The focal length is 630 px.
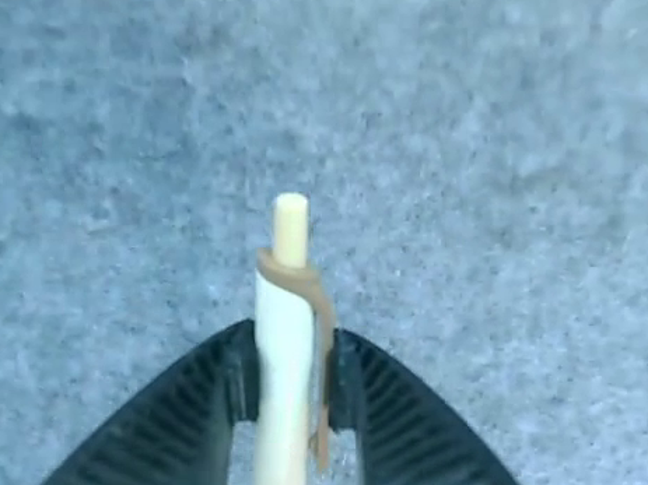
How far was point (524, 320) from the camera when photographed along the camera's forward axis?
0.189m

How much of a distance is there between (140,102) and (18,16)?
0.039m

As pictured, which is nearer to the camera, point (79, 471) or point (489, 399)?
point (79, 471)

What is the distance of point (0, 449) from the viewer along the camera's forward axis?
8.08 inches

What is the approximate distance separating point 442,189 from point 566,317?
5.4 centimetres

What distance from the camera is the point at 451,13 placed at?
0.166 m

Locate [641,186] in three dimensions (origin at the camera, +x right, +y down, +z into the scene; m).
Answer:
(0.090, -0.016, 0.178)

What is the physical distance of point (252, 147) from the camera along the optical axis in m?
0.177

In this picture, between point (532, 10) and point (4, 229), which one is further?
point (4, 229)

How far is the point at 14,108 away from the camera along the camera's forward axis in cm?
17.7

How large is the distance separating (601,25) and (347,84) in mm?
69

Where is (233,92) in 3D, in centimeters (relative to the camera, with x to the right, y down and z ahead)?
(-2.5, -4.1, 17.3)

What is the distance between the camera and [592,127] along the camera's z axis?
174mm

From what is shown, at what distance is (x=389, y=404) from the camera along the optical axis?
106 millimetres

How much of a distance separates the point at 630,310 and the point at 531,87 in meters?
0.073

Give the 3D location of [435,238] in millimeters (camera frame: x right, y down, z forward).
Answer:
(32, -1, 183)

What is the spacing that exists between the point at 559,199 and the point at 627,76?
3.7cm

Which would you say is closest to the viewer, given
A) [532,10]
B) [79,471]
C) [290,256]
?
[79,471]

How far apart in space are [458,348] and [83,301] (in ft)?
0.374

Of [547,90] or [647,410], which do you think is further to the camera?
[647,410]

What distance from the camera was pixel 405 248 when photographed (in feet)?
0.603

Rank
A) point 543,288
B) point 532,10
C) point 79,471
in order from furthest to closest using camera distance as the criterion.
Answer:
point 543,288 > point 532,10 > point 79,471

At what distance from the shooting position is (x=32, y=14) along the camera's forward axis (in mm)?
170
